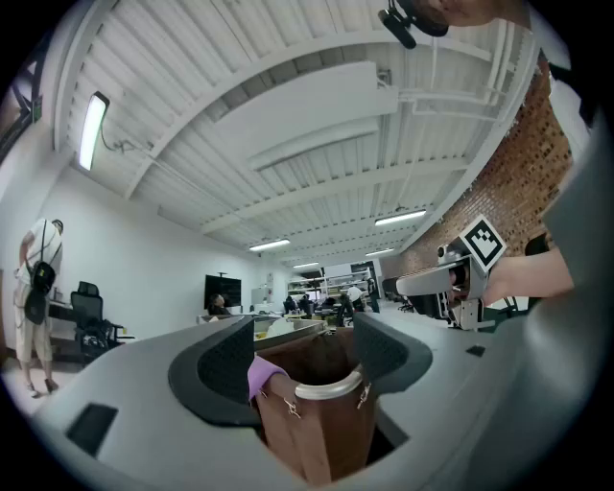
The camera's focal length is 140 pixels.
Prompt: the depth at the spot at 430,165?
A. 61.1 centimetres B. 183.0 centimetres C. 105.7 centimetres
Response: B.

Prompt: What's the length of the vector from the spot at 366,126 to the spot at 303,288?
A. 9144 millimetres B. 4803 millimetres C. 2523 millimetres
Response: B.

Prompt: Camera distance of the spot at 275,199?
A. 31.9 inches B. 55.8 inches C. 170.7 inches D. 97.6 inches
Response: D.

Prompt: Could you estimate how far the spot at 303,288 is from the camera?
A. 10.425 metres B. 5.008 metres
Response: B.

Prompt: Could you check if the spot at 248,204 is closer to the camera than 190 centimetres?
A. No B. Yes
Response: A.

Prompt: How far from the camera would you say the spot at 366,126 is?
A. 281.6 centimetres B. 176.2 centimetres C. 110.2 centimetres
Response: C.

